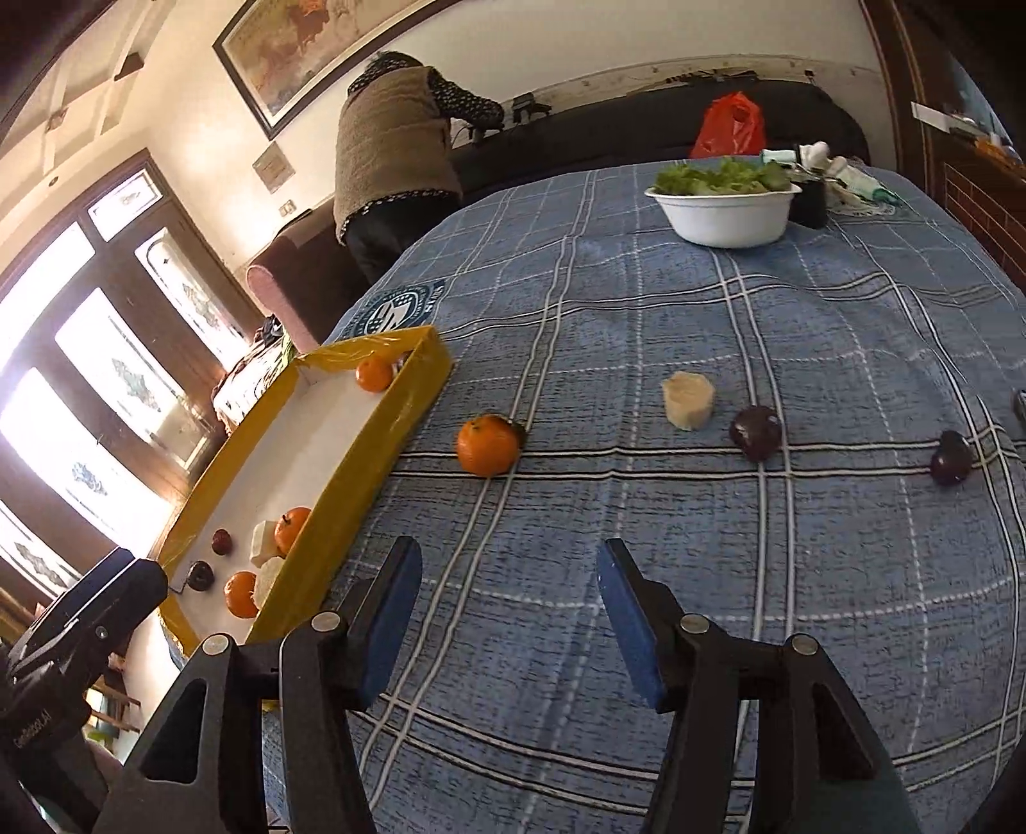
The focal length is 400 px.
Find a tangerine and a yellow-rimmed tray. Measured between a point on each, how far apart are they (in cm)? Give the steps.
Tangerine: pixel (488, 444), depth ≈ 22.2 cm
Yellow-rimmed tray: pixel (392, 424), depth ≈ 27.2 cm
Difference across the image ≈ 7.2 cm
Depth difference = 27.2 - 22.2 = 5.0 cm
Straight-line distance = sqrt(difference across the image^2 + depth difference^2) = sqrt(7.2^2 + 5.0^2) = 8.8 cm
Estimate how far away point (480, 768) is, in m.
0.13
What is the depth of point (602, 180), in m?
0.53
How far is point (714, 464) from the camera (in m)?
0.18
